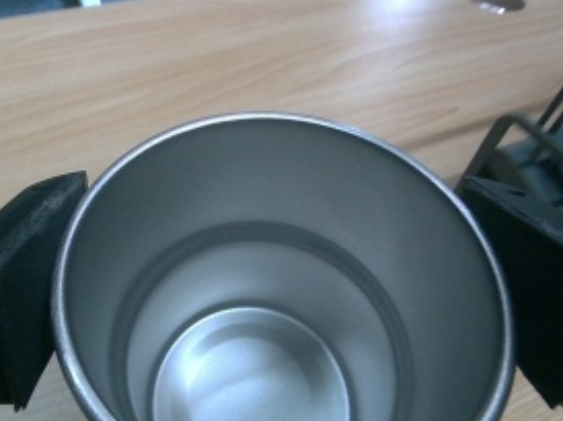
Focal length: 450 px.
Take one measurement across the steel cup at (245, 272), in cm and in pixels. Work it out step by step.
Physical size ≈ 7.0 cm
Edges: (56, 272), (500, 272)
Size in pixels = 500 - 56 = 444 px
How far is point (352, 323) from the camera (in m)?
0.11
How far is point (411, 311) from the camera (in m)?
0.09
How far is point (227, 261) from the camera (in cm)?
11.3
